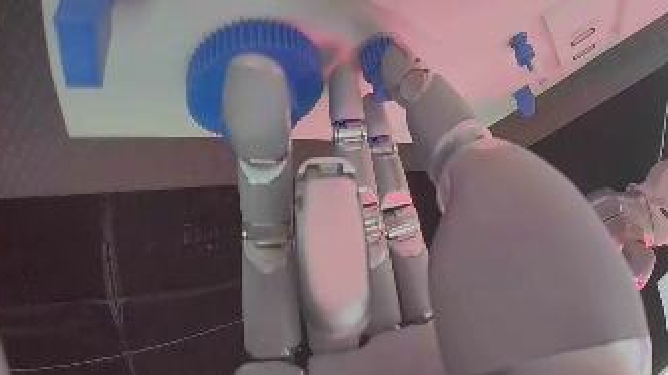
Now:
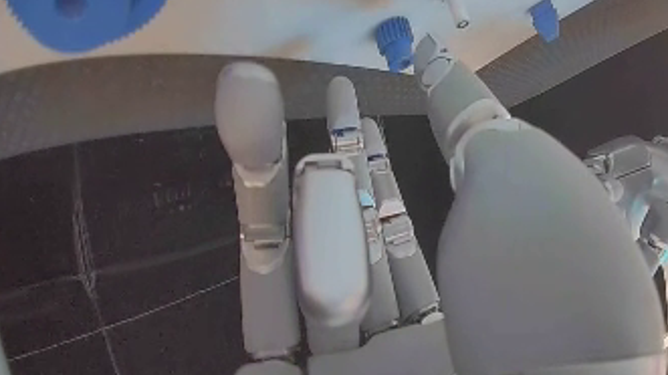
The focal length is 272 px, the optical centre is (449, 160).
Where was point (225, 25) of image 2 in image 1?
[312, 122]
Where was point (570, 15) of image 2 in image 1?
[544, 92]
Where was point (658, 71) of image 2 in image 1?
[635, 118]
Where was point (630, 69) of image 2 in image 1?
[609, 118]
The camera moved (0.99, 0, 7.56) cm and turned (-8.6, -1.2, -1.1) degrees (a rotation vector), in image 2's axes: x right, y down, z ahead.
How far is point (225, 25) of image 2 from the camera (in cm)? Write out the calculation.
In image 1: (312, 122)
Lens distortion: too large to triangulate
Estimated depth ≈ 8.8 cm
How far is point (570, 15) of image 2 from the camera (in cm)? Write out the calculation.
In image 1: (544, 92)
Lens distortion: too large to triangulate
Estimated depth ≈ 24.5 cm
